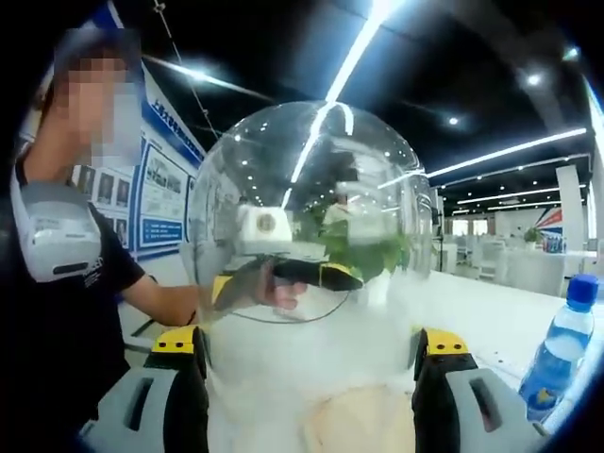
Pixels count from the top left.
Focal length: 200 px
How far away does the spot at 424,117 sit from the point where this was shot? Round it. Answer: It's 236 centimeters away.
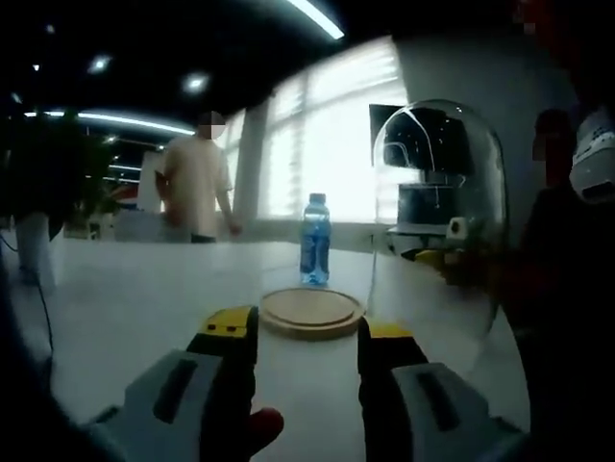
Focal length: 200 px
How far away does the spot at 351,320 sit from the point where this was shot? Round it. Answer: It's 25 centimeters away.
